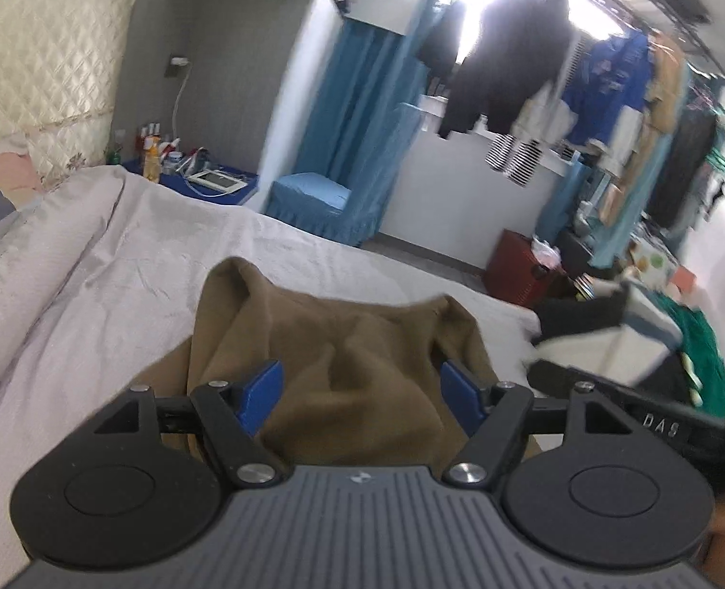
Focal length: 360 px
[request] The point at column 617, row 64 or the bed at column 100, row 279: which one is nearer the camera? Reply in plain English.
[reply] Of the point at column 617, row 64 and the bed at column 100, row 279, the camera is closer to the bed at column 100, row 279.
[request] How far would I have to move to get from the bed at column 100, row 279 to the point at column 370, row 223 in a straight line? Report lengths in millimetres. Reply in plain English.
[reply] The estimated distance from the point at column 370, row 223 to the bed at column 100, row 279 is 1394 millimetres.
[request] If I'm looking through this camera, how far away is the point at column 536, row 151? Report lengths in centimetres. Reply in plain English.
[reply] The z-distance from the camera to the point at column 536, row 151 is 147.5 centimetres.
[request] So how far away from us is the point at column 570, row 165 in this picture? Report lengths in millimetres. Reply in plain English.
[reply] The distance between the lens and the point at column 570, row 165 is 1953 millimetres.
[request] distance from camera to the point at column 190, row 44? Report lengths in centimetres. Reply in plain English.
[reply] In this image, the depth of the point at column 190, row 44 is roughly 99.6 centimetres.
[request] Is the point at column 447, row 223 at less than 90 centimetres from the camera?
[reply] No.
